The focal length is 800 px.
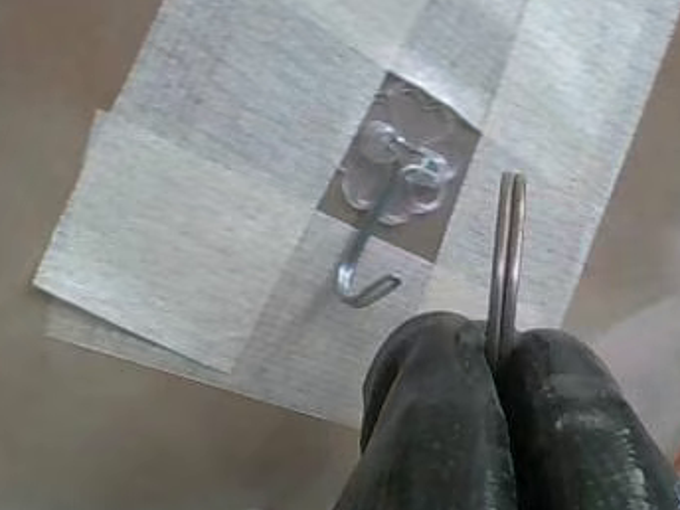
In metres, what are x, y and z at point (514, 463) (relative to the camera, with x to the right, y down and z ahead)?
(0.016, 0.019, 0.069)

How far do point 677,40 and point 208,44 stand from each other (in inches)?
3.50

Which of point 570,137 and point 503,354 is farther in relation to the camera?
point 570,137

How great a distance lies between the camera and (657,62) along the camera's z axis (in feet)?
0.486

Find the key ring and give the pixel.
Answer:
(505,248)

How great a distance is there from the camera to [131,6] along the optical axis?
11.1 centimetres

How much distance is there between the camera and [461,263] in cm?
14.3

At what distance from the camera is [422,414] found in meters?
0.068

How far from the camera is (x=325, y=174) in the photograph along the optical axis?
0.421 ft

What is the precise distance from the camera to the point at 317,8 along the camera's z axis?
12.0 centimetres

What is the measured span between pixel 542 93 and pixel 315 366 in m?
0.062

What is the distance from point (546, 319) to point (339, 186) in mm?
54

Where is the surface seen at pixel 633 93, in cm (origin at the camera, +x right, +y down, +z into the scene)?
(5.5, -3.0, 14.8)

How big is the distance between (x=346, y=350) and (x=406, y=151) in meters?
0.036

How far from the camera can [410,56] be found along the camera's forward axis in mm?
128

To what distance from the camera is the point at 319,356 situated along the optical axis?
136mm

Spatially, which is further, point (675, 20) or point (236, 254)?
point (675, 20)

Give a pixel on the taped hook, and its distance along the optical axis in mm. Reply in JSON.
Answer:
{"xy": [348, 275], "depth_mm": 135}

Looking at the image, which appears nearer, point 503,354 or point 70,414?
point 503,354
